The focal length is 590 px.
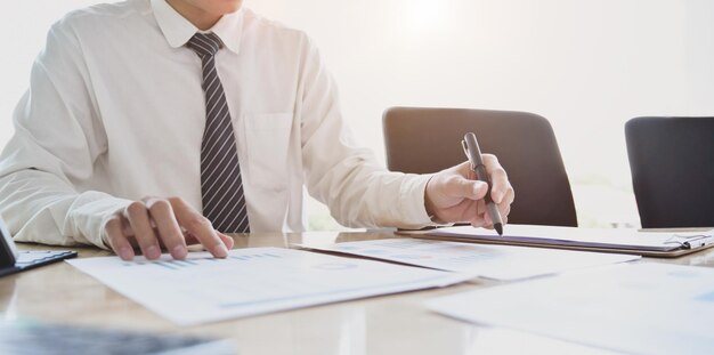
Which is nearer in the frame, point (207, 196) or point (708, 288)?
point (708, 288)

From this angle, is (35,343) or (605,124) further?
(605,124)

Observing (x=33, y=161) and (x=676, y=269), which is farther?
(x=33, y=161)

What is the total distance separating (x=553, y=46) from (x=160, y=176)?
2145mm

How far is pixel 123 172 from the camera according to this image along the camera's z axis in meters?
1.28

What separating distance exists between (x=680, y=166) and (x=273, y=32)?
1.18 meters

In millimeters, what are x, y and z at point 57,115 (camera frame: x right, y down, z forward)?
(-610, -125, 1202)

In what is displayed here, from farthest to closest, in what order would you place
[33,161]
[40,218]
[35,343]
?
[33,161] > [40,218] > [35,343]

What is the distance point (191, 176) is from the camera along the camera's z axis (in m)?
1.28

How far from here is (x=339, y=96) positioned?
1.54 meters

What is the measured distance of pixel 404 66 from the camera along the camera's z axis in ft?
9.05

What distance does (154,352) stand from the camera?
30 centimetres

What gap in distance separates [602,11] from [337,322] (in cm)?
288

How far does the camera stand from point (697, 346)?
33 centimetres

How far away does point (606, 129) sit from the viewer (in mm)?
2789

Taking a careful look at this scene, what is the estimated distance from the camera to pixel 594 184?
279 centimetres

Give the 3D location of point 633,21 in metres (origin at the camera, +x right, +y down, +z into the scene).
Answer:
(1.33, -0.75, 2.84)

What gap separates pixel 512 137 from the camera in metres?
1.53

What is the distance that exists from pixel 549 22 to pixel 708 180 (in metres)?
1.41

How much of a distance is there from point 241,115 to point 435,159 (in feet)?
1.55

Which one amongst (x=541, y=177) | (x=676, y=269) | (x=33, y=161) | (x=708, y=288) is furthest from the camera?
(x=541, y=177)

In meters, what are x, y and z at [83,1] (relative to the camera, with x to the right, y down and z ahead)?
(-1.12, -0.72, 2.43)

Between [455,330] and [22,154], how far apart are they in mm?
978
